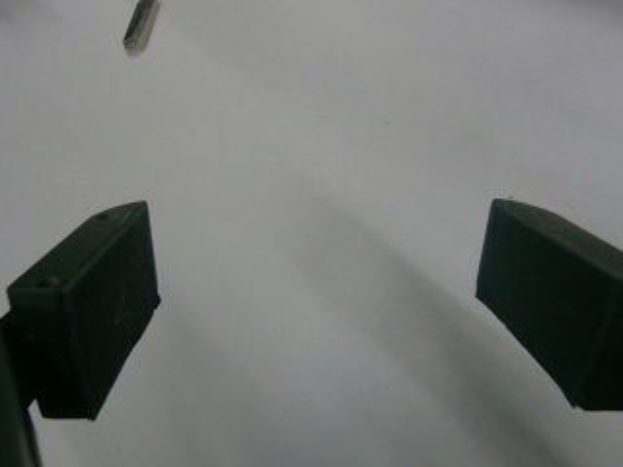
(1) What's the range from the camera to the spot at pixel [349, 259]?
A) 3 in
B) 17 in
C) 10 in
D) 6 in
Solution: D
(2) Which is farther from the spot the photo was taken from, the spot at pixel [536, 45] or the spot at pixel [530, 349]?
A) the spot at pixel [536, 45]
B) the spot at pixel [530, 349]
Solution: A
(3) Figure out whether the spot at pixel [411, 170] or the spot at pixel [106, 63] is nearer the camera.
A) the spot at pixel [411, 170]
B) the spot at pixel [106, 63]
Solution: A
